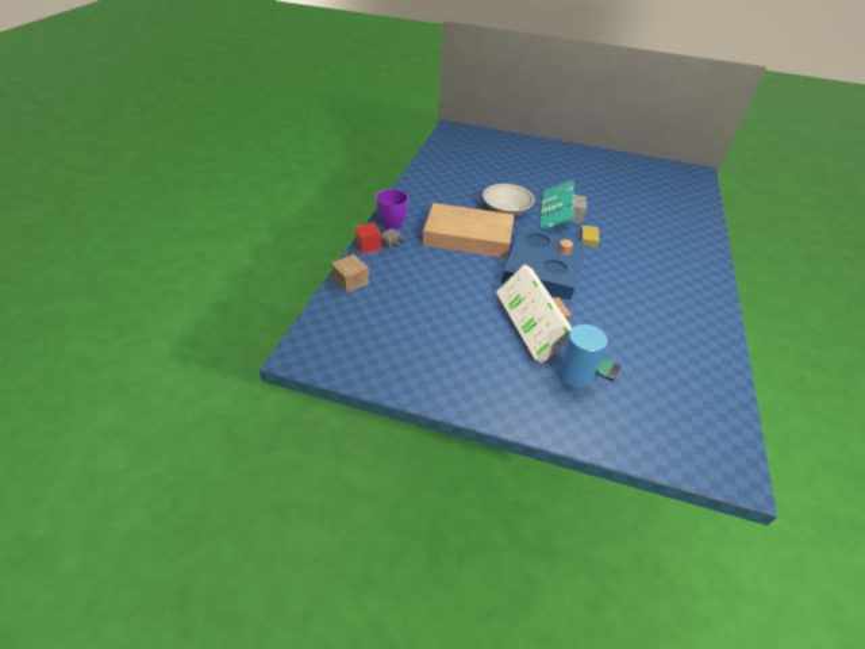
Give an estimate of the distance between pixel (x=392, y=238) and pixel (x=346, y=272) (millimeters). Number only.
149

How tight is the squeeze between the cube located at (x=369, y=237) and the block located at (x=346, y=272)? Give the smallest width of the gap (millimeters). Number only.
52

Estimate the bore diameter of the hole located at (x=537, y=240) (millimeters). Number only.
50

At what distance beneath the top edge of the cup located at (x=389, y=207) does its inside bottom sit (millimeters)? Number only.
62

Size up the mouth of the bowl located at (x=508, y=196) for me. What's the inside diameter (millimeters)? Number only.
110

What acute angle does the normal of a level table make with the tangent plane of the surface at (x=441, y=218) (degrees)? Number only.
90

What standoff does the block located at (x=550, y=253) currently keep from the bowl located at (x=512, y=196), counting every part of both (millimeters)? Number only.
57

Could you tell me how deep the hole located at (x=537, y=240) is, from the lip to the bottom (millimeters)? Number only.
6

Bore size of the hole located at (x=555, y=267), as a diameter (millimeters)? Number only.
45

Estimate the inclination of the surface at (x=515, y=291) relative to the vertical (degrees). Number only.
40

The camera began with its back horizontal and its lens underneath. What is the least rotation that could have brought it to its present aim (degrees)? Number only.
46

